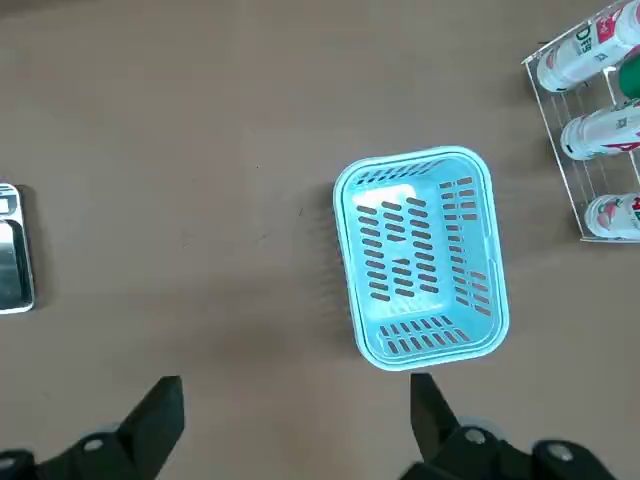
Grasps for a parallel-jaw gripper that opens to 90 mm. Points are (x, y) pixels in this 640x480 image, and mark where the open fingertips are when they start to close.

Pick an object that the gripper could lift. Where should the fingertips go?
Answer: [[333, 287], [366, 279]]

